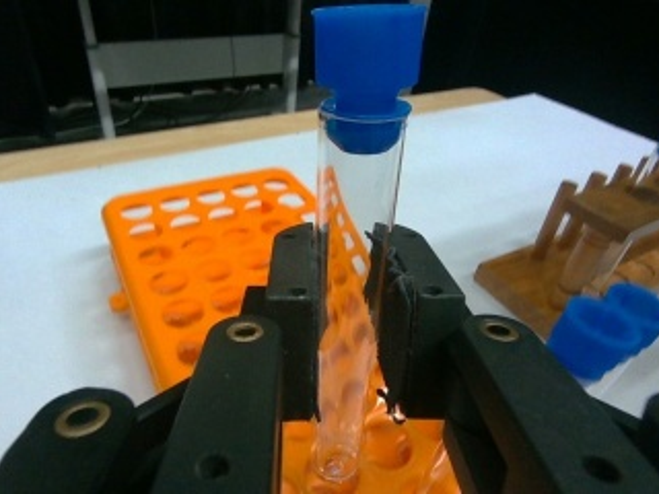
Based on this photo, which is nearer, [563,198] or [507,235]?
[563,198]

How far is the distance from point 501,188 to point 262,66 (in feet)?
5.30

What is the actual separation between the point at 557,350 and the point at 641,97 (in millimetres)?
1149

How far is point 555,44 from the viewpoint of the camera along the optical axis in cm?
115.1

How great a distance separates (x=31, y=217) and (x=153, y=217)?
133mm

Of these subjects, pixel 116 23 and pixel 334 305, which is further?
pixel 116 23

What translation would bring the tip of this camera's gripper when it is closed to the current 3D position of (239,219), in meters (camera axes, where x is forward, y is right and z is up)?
(0.145, -0.055, 0.024)

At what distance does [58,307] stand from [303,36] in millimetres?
2329

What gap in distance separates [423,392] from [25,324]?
0.798ft

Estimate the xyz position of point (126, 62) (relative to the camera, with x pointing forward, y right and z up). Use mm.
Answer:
(1544, -722, 655)

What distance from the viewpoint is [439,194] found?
0.41m

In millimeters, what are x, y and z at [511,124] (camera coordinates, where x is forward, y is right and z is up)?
(565, 224, 151)

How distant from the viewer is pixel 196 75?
5.580 feet

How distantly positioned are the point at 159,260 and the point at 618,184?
0.26 metres

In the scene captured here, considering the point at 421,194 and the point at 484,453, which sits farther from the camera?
the point at 421,194

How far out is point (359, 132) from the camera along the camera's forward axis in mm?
61

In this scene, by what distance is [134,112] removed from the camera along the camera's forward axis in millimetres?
1917

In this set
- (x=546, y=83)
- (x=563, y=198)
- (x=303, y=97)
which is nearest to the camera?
(x=563, y=198)

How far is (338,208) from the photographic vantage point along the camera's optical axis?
0.222 ft

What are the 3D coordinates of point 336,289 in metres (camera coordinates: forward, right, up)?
(0.077, 0.001, -0.007)

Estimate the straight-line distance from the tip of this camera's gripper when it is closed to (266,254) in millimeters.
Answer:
126

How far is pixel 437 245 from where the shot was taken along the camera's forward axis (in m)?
0.34

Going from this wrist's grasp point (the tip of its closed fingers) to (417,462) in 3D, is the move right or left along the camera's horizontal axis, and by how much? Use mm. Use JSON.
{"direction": "right", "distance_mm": 27}

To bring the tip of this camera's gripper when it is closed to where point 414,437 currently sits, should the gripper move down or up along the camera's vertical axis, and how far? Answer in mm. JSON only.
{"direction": "down", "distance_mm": 61}

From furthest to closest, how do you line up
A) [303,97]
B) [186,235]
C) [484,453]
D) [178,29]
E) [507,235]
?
[303,97]
[178,29]
[507,235]
[186,235]
[484,453]

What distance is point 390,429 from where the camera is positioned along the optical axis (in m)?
0.16

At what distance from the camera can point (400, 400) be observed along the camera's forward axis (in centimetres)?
8.1
